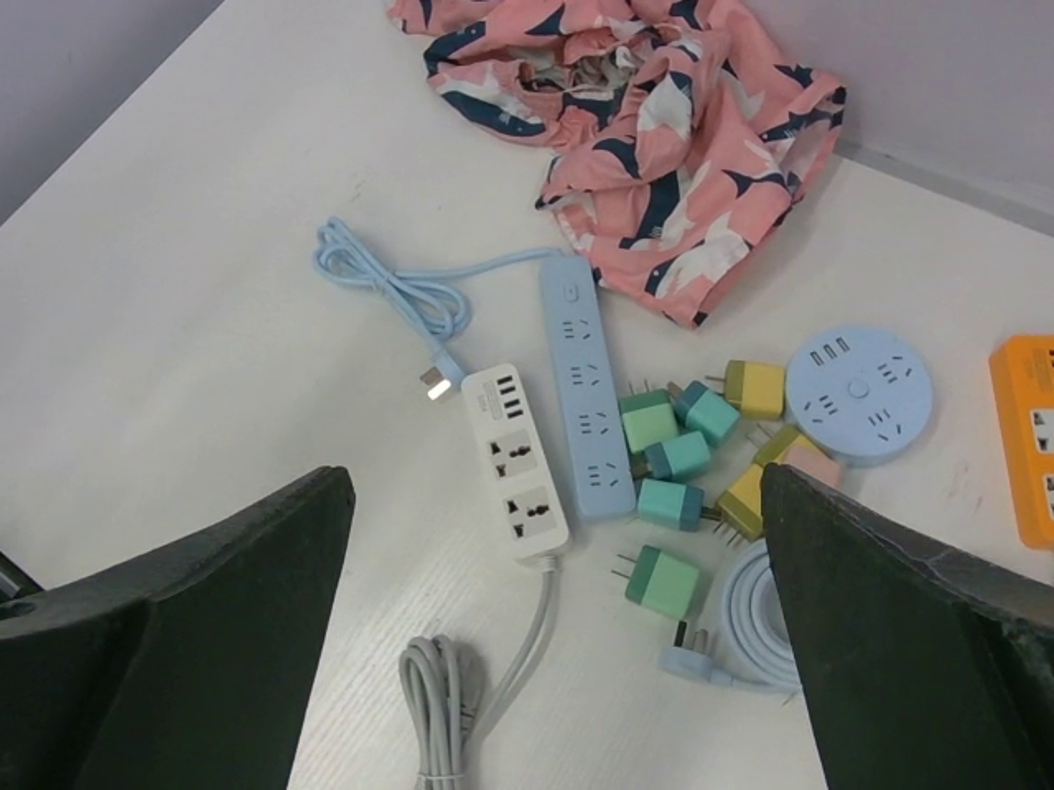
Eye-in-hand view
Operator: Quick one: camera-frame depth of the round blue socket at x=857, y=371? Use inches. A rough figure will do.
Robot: 22
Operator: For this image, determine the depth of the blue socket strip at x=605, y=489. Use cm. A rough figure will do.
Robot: 54
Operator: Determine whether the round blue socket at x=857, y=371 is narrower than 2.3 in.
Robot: No.
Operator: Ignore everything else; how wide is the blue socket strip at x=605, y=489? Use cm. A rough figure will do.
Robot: 4
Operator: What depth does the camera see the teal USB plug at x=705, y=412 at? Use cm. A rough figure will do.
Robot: 54
